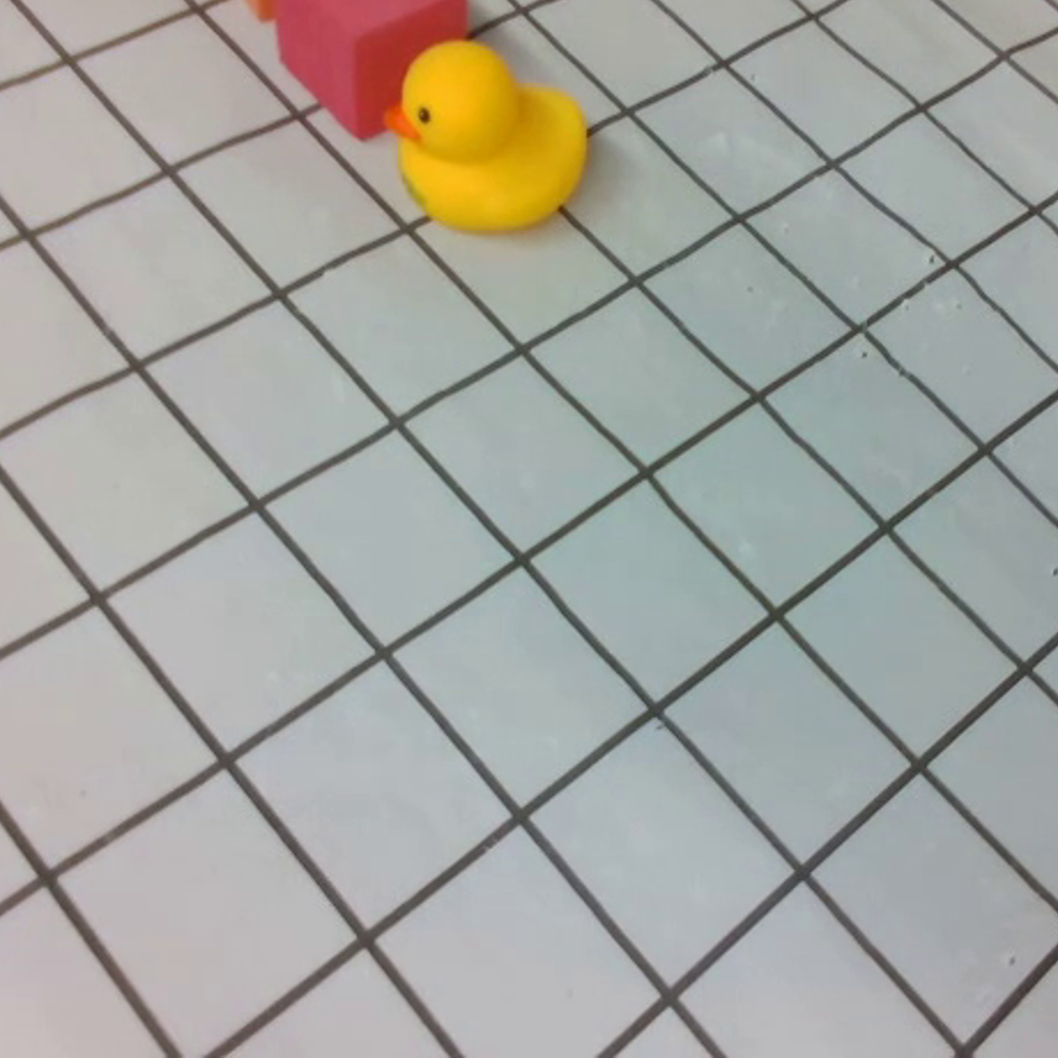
In reality, the duck is 49 millimeters wide.
